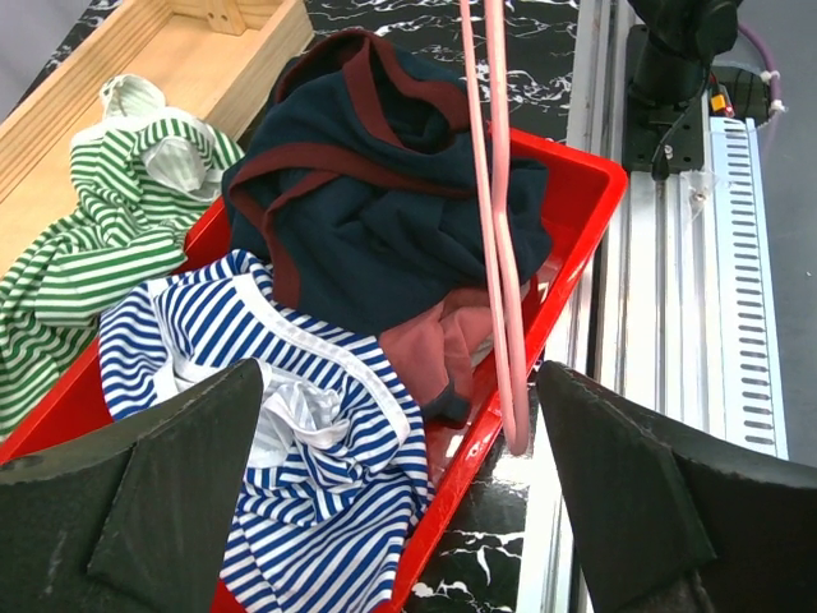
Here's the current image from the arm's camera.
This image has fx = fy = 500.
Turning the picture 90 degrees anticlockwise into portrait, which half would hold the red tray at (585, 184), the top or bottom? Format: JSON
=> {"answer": "top"}
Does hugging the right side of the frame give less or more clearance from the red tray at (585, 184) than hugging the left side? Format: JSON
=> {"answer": "less"}
